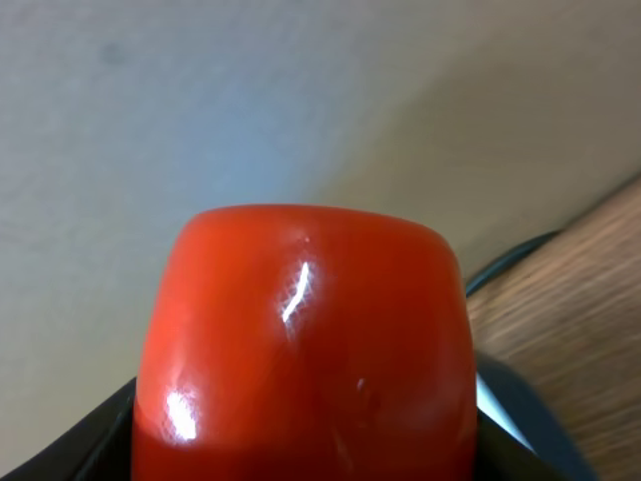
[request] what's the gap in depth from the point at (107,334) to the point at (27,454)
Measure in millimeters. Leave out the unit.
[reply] 72
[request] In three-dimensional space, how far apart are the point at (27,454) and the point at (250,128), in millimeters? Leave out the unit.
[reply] 275
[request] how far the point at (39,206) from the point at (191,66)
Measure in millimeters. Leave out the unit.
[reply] 71
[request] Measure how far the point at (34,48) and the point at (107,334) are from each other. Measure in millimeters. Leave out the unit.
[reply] 132
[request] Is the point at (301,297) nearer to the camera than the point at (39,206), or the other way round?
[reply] point at (301,297)
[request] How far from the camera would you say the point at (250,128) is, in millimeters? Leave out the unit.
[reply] 136
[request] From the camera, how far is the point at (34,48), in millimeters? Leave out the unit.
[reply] 104
